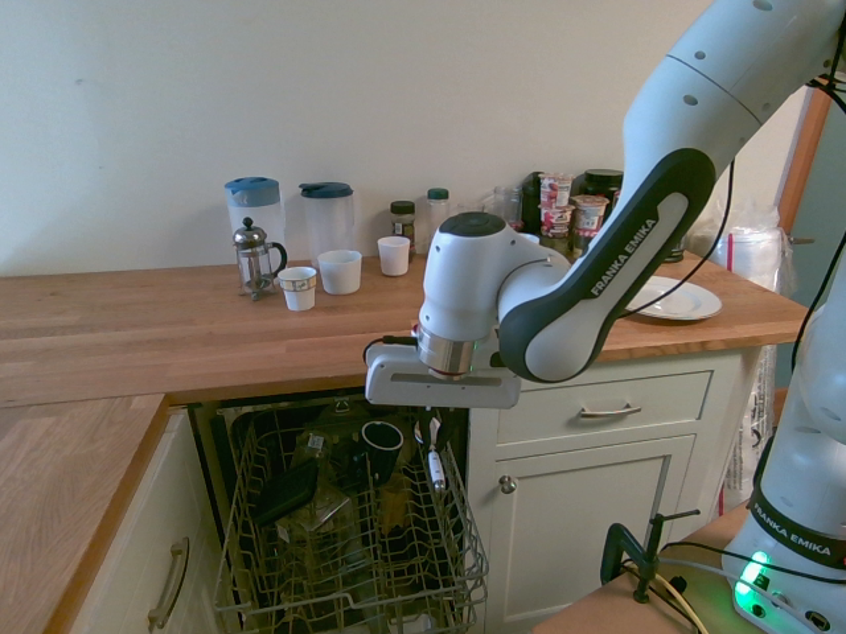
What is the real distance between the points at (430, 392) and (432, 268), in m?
0.179
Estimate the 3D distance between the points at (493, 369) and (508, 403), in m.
0.076
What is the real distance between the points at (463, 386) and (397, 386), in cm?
8.4
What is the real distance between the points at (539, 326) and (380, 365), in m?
0.227
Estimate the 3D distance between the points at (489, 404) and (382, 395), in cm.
14.1
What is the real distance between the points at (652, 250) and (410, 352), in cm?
30.4
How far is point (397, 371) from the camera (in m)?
0.659
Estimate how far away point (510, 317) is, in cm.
52.3
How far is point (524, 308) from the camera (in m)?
0.515
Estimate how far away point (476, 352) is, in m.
0.620
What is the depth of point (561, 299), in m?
0.493
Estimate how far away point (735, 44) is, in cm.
43.6
